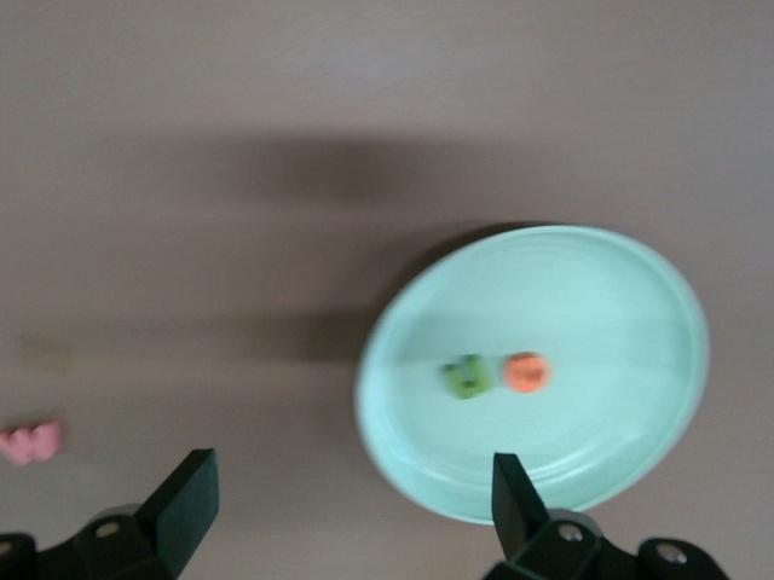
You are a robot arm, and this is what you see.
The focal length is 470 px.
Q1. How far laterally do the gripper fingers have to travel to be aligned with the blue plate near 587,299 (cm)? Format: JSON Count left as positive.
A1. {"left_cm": -12.7}

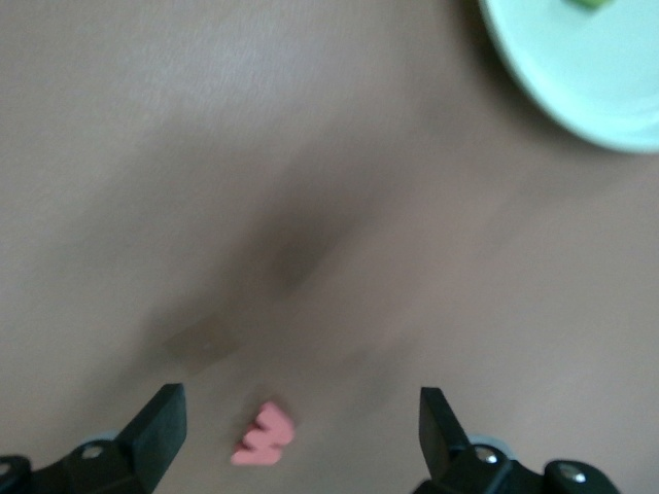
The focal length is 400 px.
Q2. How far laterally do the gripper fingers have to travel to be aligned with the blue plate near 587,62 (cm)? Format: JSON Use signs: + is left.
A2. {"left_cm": -13.3}

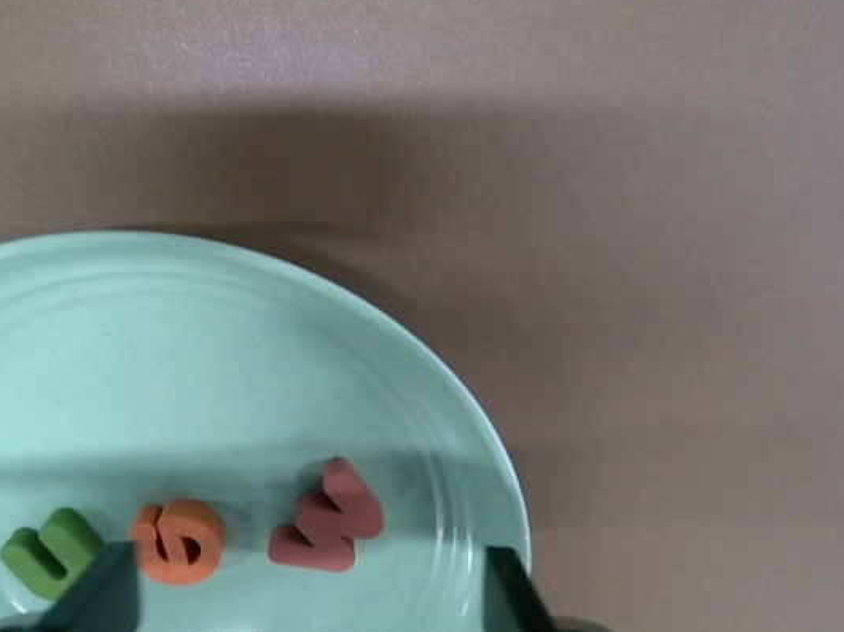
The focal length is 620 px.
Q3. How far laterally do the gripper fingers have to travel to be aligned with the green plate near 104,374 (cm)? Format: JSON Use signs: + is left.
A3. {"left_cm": 5.6}

